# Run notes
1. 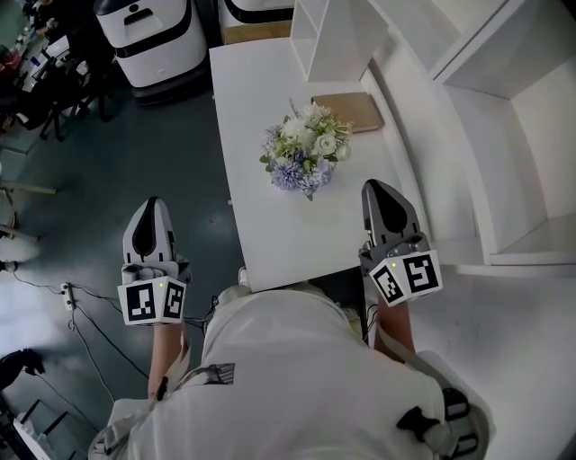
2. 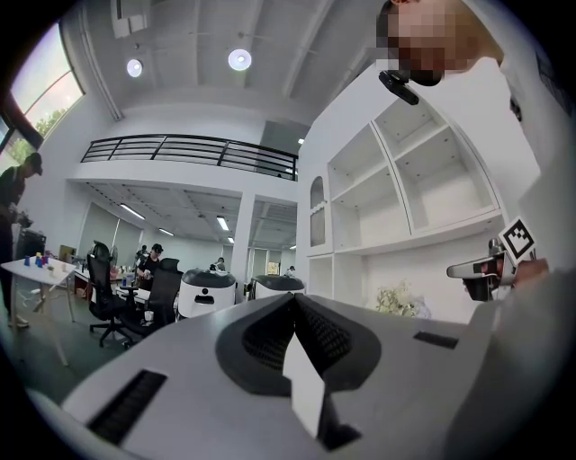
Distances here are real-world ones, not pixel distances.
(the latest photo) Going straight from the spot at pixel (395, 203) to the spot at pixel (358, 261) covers 395 mm.
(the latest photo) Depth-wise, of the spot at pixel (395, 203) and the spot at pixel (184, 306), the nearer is the spot at pixel (395, 203).
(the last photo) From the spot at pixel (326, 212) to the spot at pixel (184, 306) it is 1375 mm.
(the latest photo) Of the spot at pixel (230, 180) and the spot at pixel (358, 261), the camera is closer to the spot at pixel (358, 261).
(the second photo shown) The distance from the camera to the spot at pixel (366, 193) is 678 mm.
